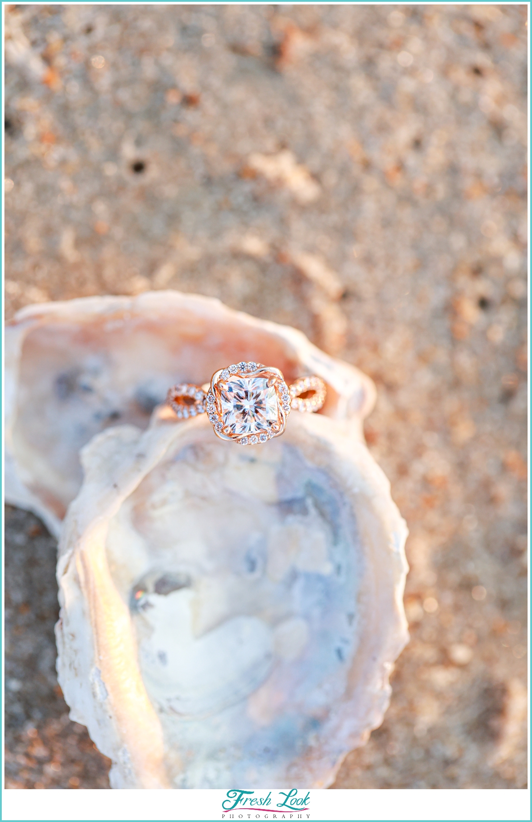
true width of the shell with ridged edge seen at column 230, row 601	48mm
